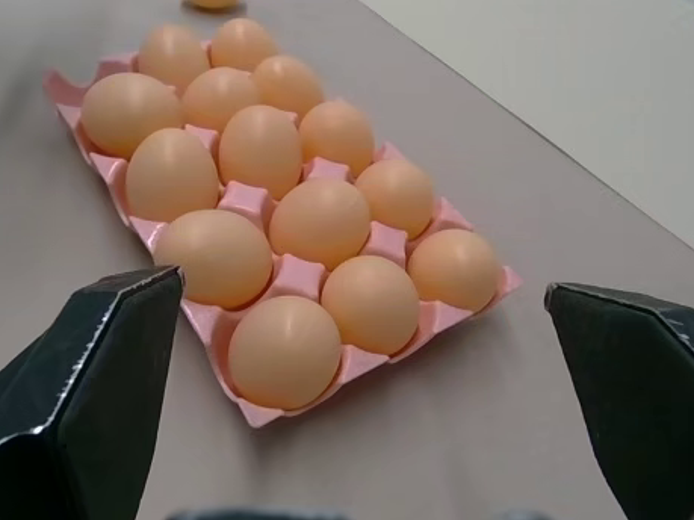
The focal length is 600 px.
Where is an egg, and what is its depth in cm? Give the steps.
Location: (283, 348)
Edges: (275, 408), (293, 297)
Span in the image = √((293 - 275)² + (408 - 297)²) = 112 px
Actual span ≈ 3.9 cm
Distance = focal length × actual span / span in the image = 600 × 3.9 / 112 = 20.9 cm
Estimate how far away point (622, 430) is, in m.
0.081
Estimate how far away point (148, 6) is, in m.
0.447
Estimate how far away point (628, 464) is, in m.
0.079
